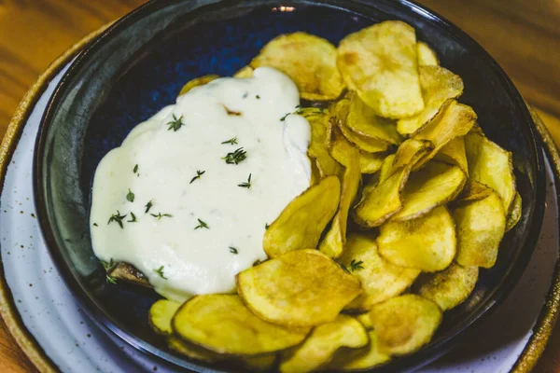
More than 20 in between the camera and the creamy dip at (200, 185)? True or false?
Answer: False
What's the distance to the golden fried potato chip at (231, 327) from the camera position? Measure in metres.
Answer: 0.317 m
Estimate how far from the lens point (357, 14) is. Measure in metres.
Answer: 0.421 m
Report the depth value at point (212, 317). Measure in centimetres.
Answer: 32.2 cm
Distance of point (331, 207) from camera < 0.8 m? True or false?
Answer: True
